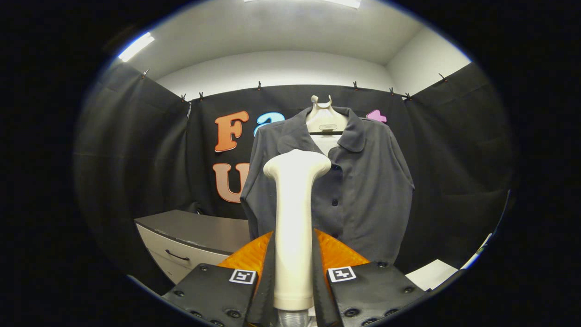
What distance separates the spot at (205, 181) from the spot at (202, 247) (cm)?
82.6 cm
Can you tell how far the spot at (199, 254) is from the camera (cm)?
29.7 cm
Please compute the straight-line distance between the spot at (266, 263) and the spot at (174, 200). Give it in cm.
117.9 cm
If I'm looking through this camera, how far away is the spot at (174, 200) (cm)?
85.9 cm
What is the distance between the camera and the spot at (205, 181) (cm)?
102.6 cm
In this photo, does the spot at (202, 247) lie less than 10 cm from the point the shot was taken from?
no
